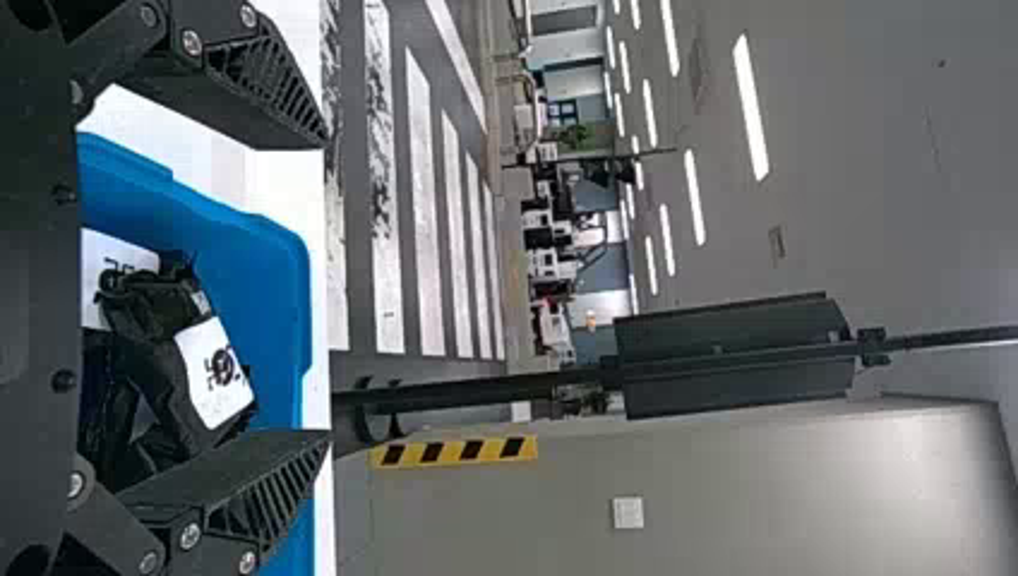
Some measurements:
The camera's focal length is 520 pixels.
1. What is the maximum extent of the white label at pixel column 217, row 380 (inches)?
Roughly 2.6 inches.
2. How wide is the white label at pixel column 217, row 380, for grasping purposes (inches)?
Roughly 1.4 inches.
